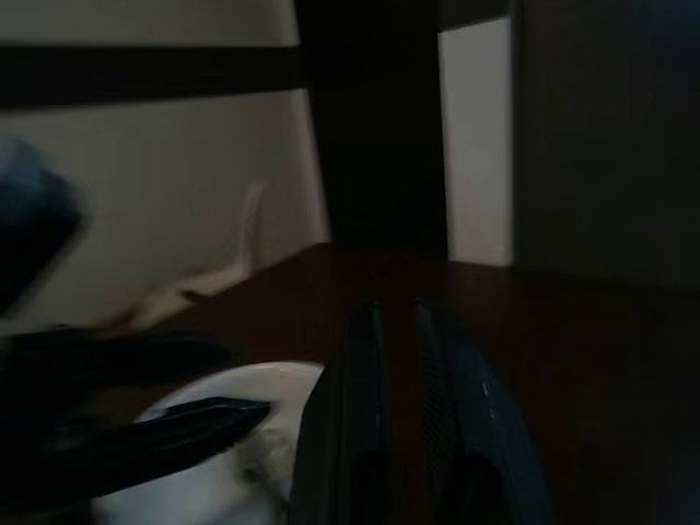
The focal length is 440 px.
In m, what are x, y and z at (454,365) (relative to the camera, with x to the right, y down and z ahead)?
(0.018, 0.019, 0.078)

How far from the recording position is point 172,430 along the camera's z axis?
0.176 metres

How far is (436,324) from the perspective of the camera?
88 millimetres

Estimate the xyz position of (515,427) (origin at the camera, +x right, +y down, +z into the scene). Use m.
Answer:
(0.026, 0.027, 0.070)

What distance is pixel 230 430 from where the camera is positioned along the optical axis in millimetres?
186

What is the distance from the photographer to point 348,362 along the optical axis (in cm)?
7.9

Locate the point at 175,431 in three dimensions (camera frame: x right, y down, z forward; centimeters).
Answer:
(-7.0, 7.0, 17.6)

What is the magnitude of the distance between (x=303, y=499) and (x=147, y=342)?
0.575 feet

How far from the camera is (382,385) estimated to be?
76 mm

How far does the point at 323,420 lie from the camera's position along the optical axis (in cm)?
7.0

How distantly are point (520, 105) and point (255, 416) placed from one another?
2.064 ft

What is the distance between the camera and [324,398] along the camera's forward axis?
74mm

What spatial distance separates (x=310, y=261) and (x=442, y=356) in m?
0.704

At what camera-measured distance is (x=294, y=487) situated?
0.066m

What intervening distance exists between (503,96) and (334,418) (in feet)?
2.303

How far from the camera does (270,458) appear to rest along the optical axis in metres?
0.288
